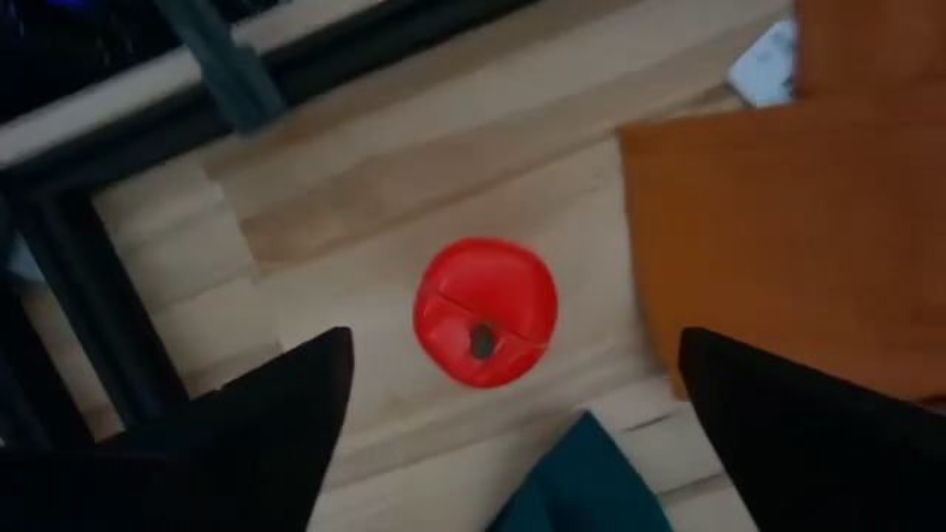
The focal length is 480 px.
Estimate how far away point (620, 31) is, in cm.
20.8
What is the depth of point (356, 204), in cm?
22.0
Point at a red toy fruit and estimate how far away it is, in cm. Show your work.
Position in the image: (488, 302)
Edge pixels: (462, 381), (508, 242)
Size in pixels = sqrt((508 - 462)^2 + (381 - 242)^2) = 146 px
Physical size ≈ 5.4 cm
Distance = focal length * physical size / size in pixels = 480 * 5.4 / 146 = 17.8 cm
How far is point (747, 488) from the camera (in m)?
0.086
